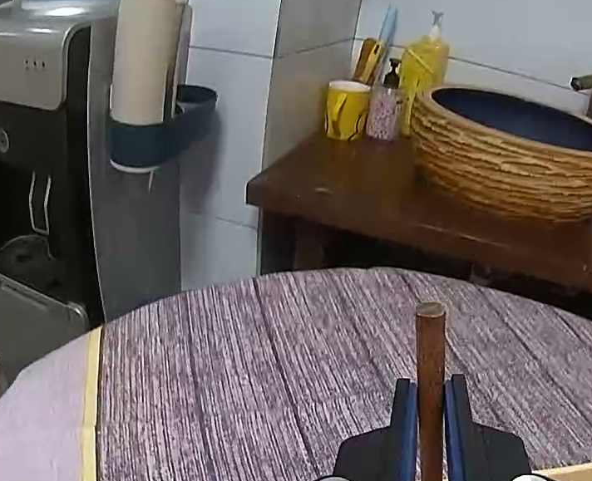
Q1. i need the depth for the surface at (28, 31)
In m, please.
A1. 0.55

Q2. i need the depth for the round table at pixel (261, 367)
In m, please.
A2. 0.43

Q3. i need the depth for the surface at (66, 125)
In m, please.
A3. 0.59

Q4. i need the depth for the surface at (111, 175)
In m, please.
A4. 0.70

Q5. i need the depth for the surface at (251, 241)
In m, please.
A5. 0.91

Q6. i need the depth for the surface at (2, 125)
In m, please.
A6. 0.64

